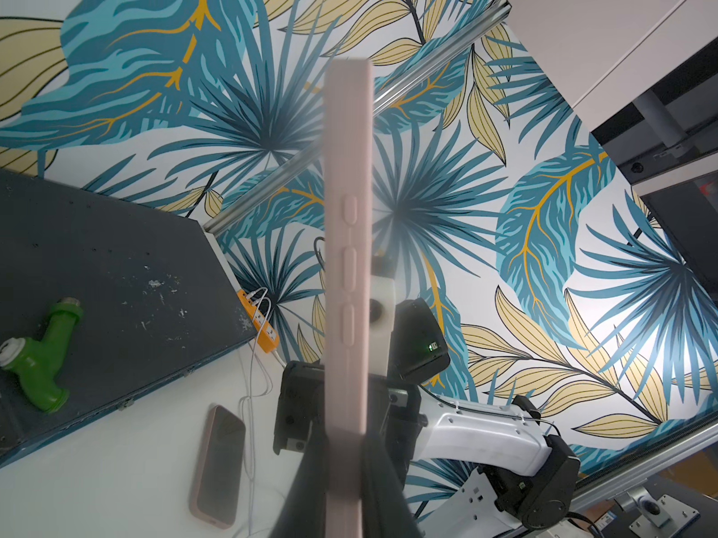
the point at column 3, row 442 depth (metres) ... 0.224
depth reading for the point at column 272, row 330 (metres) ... 0.768
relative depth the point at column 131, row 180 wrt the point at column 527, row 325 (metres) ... -0.220
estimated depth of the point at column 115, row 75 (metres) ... 0.377
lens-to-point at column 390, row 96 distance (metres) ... 0.799
